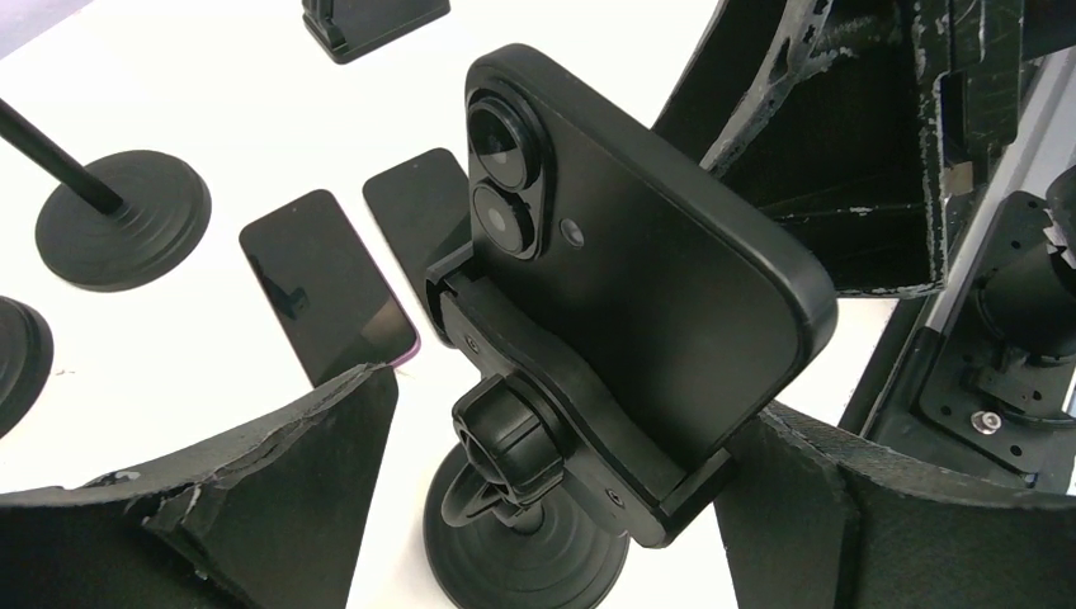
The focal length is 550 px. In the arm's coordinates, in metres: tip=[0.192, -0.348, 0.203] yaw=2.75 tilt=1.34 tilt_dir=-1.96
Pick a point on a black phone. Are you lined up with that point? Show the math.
Black phone: at (637, 259)
Going straight down, the gripper lands at: (539, 378)
Gap right in the picture ~ 0.016 m
Gap up in the picture ~ -0.008 m, ignoring height (the point only appears above the landing spot because of the viewpoint)
Picture right, in the arm's axes = (cos(yaw), sin(yaw)) = (cos(2.75), sin(2.75)) = (-0.924, 0.382)
Picture up, in the arm's axes = (-sin(yaw), cos(yaw)) = (-0.382, -0.924)
Move = gap right * picture right + gap up * picture up = 0.016 * (-0.924, 0.382) + (-0.008) * (-0.382, -0.924) = (-0.012, 0.014) m
Target = tip + move = (0.192, -0.348) + (-0.012, 0.014) = (0.180, -0.334) m
Distance to move = sqrt((-0.012)**2 + 0.014**2) = 0.018 m
Lined up (within 0.02 m)? 0.018 < 0.02, so yes
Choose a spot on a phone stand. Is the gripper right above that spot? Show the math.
Phone stand: at (124, 212)
Going straight down, the gripper lands at: (539, 378)
Gap right in the picture ~ -0.292 m
Gap up in the picture ~ 0.179 m
Picture right, in the arm's axes = (cos(yaw), sin(yaw)) = (cos(2.75), sin(2.75)) = (-0.924, 0.382)
Picture up, in the arm's axes = (-sin(yaw), cos(yaw)) = (-0.382, -0.924)
Move = gap right * picture right + gap up * picture up = -0.292 * (-0.924, 0.382) + 0.179 * (-0.382, -0.924) = (0.201, -0.277) m
Target = tip + move = (0.192, -0.348) + (0.201, -0.277) = (0.393, -0.625) m
Distance to move = sqrt(0.201**2 + (-0.277)**2) = 0.342 m
Lined up (within 0.02 m)? 0.342 >= 0.02, so no
